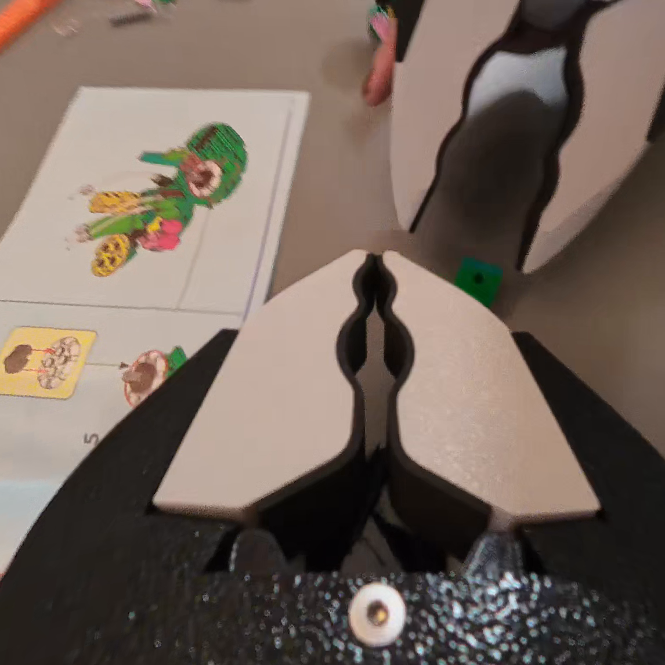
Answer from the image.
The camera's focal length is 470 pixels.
The scene depth at the point at 449,74 is fourteen centimetres.
In the depth comparison of the point at 474,14 and the point at 216,401, the closer one is the point at 216,401.
In terms of distance to the camera, between the point at 505,437 and the point at 307,27 the larger belongs to the point at 307,27.
Looking through the camera, the point at 79,109 is about twenty-five centimetres away.
